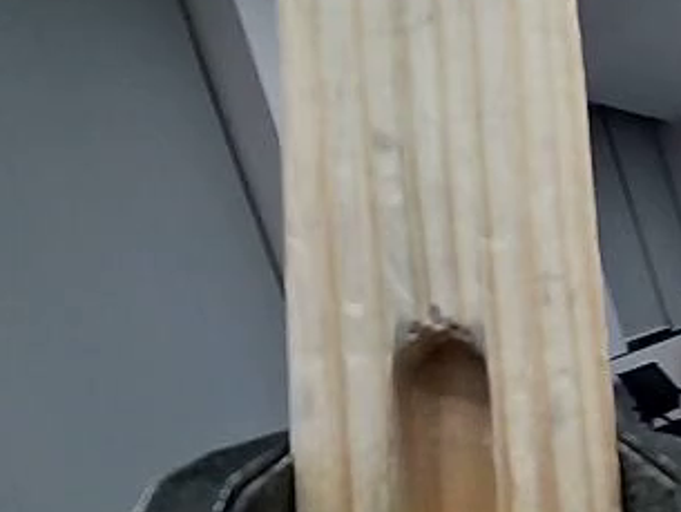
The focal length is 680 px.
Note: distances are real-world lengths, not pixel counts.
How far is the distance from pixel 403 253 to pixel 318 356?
0.02 meters

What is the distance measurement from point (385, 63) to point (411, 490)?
5.5 cm

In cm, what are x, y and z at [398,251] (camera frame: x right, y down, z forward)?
(0.7, -0.1, 8.5)

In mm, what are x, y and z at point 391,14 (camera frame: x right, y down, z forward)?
(7, -31, 97)

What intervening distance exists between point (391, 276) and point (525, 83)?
3.0cm

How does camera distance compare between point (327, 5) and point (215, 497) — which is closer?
point (215, 497)

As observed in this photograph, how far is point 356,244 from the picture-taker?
8.7 centimetres

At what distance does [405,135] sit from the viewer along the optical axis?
90mm

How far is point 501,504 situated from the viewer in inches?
2.91

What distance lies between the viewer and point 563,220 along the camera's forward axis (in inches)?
3.27

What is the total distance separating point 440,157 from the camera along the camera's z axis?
8.9 centimetres

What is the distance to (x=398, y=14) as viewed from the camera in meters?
0.10

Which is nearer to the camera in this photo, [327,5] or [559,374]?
[559,374]

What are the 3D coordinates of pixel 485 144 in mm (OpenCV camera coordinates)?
(18, -14, 88)

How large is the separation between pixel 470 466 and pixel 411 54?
5.3cm

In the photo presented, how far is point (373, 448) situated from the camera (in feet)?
0.26

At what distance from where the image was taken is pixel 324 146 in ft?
0.30

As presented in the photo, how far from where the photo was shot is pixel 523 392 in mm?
76
